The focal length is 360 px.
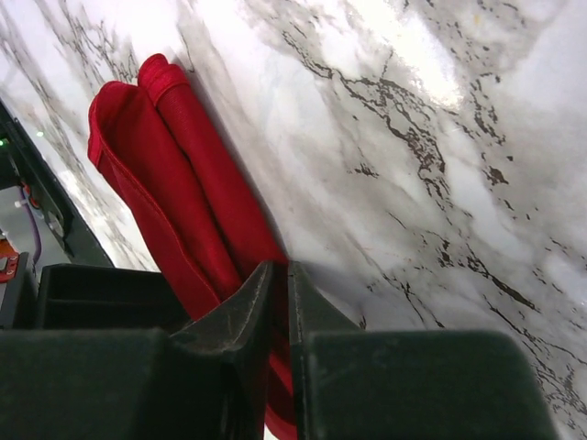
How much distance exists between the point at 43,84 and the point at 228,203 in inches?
8.67

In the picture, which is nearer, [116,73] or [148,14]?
[148,14]

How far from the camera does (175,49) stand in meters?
0.14

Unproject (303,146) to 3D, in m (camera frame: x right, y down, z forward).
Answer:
(0.002, -0.026, 0.122)

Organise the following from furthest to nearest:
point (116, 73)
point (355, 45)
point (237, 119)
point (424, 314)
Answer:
1. point (116, 73)
2. point (237, 119)
3. point (424, 314)
4. point (355, 45)

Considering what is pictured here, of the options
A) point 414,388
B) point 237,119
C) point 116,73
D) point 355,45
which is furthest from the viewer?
point 116,73

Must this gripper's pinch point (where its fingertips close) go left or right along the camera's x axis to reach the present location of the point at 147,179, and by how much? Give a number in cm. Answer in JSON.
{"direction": "left", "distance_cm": 5.4}

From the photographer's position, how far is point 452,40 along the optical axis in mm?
80

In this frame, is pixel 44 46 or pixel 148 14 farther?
pixel 44 46

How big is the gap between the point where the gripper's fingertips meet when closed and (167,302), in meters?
0.07

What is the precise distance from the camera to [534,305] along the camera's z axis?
3.66 inches

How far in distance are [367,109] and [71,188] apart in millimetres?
316

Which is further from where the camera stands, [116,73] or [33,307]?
[116,73]

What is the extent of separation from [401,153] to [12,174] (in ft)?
1.39

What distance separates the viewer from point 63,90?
0.24m

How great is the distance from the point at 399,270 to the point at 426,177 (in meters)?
0.03

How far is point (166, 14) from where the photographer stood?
0.14 metres

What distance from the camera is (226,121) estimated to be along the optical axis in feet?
0.47

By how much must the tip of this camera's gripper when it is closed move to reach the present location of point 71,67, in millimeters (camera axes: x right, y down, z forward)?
(-130, -114, 67)

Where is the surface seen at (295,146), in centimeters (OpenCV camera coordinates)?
(0.0, -2.6, 12.4)

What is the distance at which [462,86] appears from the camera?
8.3 cm

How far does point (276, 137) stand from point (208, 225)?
45 mm

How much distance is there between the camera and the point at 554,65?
0.231 feet

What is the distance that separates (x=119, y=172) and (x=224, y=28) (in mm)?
69

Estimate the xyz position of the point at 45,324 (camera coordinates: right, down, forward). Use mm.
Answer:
(-93, 38, 132)

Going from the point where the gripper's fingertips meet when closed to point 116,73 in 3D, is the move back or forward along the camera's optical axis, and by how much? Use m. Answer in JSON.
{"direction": "forward", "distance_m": 0.035}

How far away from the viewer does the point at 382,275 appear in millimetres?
123
